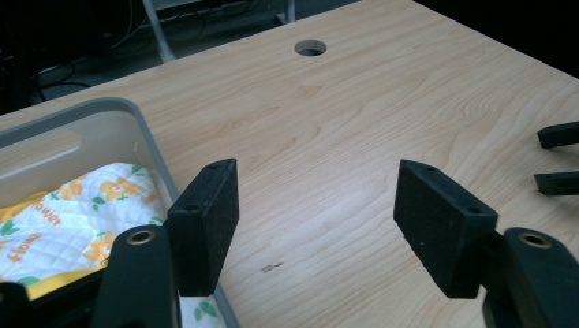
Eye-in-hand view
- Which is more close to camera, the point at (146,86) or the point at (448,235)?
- The point at (448,235) sits closer.
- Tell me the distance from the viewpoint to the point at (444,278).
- It's 76 mm away.
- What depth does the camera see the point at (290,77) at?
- 409 mm from the camera.
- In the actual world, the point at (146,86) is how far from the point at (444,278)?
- 425 mm or so.
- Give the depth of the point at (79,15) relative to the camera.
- It's roughly 1304 mm from the lens.
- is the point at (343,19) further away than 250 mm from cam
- yes
